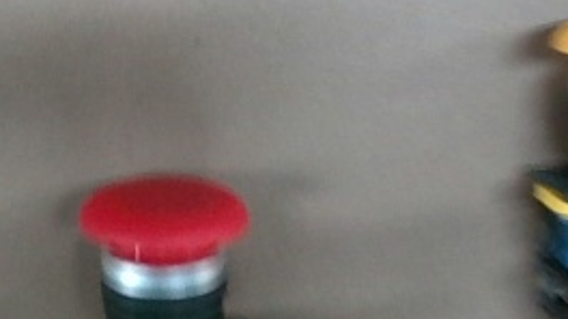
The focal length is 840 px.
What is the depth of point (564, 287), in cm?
20.0
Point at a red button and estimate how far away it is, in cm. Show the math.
Pixel: (158, 220)
Edge pixels: (80, 219), (248, 219)
Size in the image = 248 − 80 = 168 px
Real size ≈ 3.7 cm
Depth = focal length × real size / size in the image = 840 × 3.7 / 168 = 18.5 cm
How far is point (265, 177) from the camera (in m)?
0.20
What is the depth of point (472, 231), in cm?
20.9
